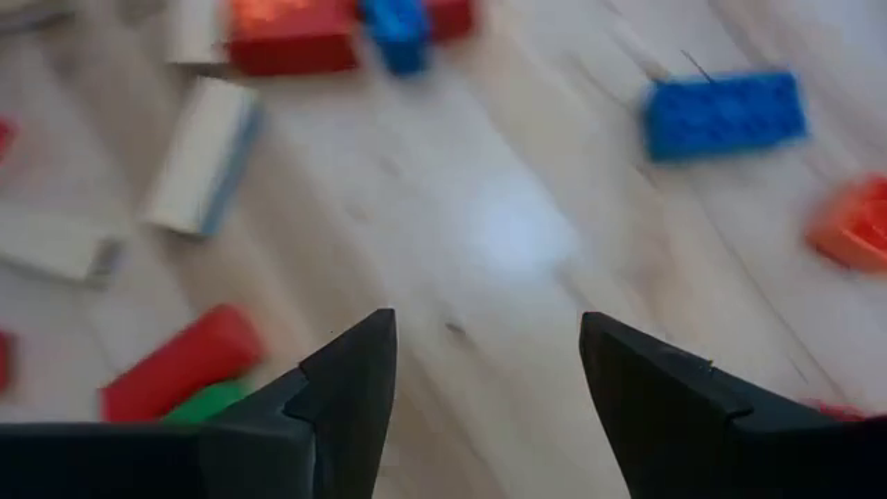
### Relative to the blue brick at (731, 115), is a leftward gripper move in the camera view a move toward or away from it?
away from

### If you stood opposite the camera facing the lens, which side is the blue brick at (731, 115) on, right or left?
left

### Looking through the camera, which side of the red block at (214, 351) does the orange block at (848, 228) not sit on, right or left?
left

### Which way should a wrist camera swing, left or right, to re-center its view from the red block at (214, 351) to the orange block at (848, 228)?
right

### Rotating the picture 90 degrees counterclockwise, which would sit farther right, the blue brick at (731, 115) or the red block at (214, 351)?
the red block

